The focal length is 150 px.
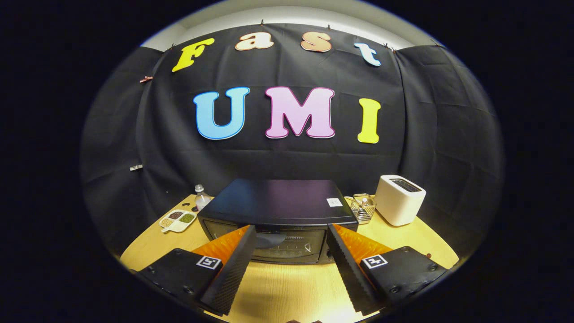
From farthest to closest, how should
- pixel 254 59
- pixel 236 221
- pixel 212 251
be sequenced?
pixel 254 59 > pixel 236 221 > pixel 212 251

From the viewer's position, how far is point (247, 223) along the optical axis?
23.7 centimetres

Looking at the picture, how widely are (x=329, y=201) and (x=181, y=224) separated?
53.7 cm

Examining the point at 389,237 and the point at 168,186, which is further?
the point at 168,186

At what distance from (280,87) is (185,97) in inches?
21.75

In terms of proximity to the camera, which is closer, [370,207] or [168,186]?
[370,207]

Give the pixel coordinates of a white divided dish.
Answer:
(178,220)

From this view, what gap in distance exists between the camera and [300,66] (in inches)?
24.59

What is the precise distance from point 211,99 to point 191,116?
15.5 centimetres

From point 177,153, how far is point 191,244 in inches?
22.77

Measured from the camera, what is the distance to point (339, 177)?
810 millimetres

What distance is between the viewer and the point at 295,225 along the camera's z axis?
0.235m

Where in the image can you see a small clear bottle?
(202, 196)

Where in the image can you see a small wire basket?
(362, 208)

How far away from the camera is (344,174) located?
0.809m

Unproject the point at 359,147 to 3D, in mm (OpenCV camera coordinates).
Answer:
(396, -130, 781)

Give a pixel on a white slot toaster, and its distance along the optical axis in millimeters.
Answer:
[399,198], 407 millimeters

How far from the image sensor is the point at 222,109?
64.6 cm

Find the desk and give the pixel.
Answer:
[287, 287]

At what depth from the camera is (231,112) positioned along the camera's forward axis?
2.159ft

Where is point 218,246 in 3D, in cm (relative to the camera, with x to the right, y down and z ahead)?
(-5.7, 7.2, 8.9)

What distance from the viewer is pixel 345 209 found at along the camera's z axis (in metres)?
0.275
